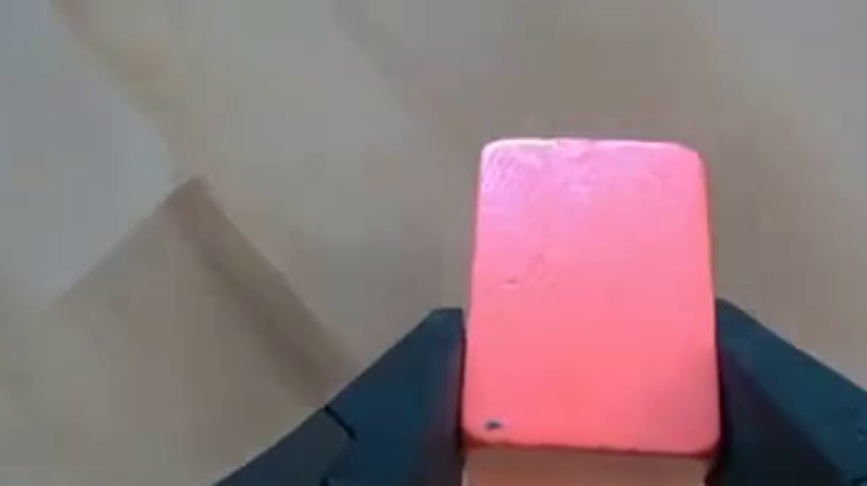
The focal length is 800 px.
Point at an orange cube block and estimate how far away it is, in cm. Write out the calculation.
Location: (593, 393)
Endpoints: (467, 330), (713, 330)
Size in the image = 713 - 467 = 246 px
Physical size: about 2.8 cm
Distance = focal length * physical size / size in the image = 800 * 2.8 / 246 = 9.1 cm
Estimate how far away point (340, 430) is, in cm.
7.0
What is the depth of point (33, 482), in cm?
16.1
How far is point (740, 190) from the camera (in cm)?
13.3
